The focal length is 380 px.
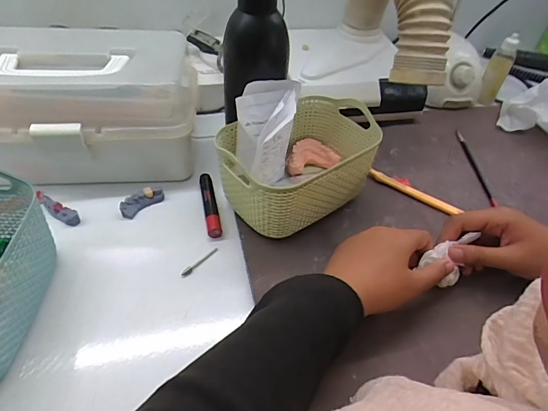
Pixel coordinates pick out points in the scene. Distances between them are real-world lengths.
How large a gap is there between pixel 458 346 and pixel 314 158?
258 mm

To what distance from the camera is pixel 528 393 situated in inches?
6.52

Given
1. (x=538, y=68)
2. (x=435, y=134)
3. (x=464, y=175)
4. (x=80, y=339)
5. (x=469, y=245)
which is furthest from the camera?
(x=538, y=68)

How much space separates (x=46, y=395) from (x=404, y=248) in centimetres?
30.6

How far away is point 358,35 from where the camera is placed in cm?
58.2

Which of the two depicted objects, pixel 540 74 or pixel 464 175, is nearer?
pixel 464 175

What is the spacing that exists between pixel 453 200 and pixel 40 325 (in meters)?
0.446

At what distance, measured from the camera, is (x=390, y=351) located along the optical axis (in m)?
0.323

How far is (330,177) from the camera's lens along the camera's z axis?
36.6cm

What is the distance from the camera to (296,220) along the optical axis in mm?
382

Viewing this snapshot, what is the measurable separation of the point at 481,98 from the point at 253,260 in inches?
18.84

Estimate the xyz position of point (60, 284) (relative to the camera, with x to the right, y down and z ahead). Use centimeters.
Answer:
(-19.7, 7.3, 35.2)

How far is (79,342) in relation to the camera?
1.043 feet

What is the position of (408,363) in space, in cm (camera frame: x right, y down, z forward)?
(11.2, 13.2, 31.9)

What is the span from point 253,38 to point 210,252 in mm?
222

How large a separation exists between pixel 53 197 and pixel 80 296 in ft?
0.460

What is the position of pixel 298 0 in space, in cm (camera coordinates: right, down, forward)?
(4.5, -38.8, 72.2)

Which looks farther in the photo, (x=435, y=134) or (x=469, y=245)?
(x=435, y=134)

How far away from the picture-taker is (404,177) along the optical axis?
481mm

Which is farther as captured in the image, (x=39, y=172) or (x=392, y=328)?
(x=39, y=172)

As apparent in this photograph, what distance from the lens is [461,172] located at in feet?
1.619

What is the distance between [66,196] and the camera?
0.430m

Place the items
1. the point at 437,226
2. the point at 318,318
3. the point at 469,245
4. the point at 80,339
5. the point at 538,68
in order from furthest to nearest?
1. the point at 538,68
2. the point at 437,226
3. the point at 469,245
4. the point at 80,339
5. the point at 318,318
